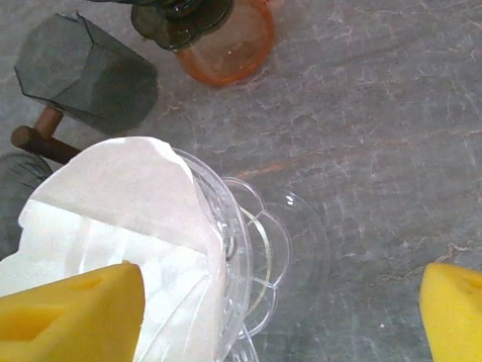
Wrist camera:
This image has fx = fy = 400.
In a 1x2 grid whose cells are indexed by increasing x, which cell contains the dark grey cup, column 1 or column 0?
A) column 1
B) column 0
B
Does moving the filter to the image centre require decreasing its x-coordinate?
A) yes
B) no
B
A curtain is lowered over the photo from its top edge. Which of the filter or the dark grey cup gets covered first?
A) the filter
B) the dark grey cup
B
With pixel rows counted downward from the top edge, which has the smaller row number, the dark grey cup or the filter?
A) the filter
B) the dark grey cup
B
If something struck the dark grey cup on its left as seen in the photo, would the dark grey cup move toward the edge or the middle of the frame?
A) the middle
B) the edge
A
